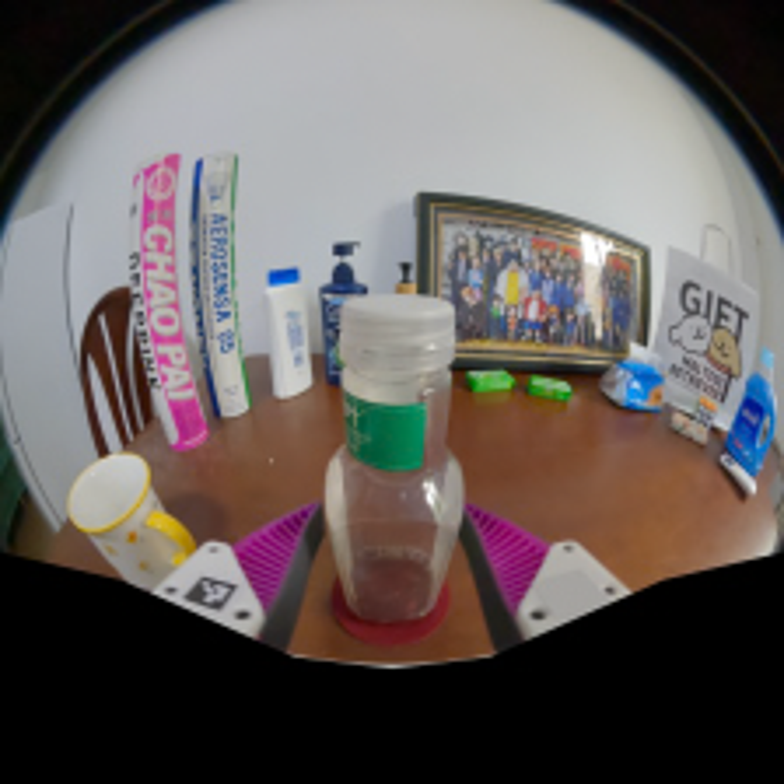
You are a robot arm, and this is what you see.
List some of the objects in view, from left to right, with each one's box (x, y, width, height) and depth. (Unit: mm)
1. pink cylindrical tube: [130, 154, 76, 298], 264 mm
2. white bottle blue cap: [270, 266, 31, 21], 413 mm
3. blue plastic bottle: [318, 242, 50, 143], 448 mm
4. red round coaster: [332, 578, 116, 70], 158 mm
5. framed group photo: [416, 192, 235, 179], 547 mm
6. green small packet: [466, 371, 48, 21], 506 mm
7. green small packet: [528, 374, 42, 25], 491 mm
8. blue tissue pack: [602, 360, 63, 53], 437 mm

